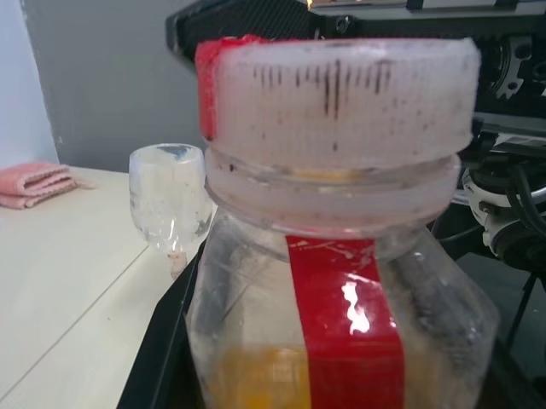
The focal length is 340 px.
Between the folded pink cloth at (31, 183) and the point at (204, 210), the one lying at greater depth is the folded pink cloth at (31, 183).
The point at (58, 348) is at a depth of 0.301 metres.
The actual distance between the folded pink cloth at (31, 183) and the point at (181, 235) is close to 0.446 metres.
The point at (200, 225) is at a depth of 0.291 metres.
